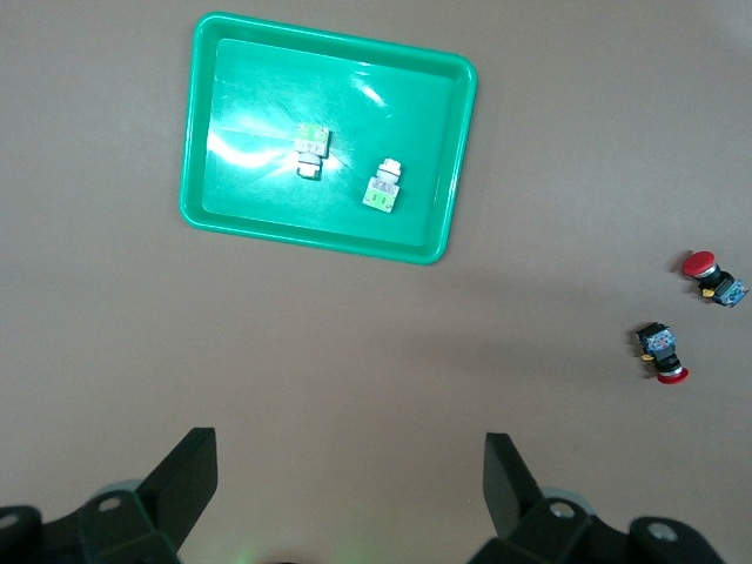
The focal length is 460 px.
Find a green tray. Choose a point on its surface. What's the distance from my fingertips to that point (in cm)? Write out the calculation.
Where the fingertips would meet: pixel (351, 459), depth: about 16.4 cm
Green tray: pixel (390, 100), depth: about 56.4 cm
Forward = object depth - fingertip depth = 56.4 - 16.4 = 40.0 cm
Right of the fingertips: about 2.4 cm
Down from the fingertips: about -29.4 cm
Total distance = sqrt(forward^2 + right^2 + down^2) = sqrt(40.0^2 + 2.4^2 + (-29.4)^2) = 49.7 cm
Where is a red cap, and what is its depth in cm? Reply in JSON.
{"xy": [700, 261], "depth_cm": 58.5}
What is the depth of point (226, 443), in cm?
64.6
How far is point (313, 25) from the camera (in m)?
0.55
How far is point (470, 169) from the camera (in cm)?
58.3
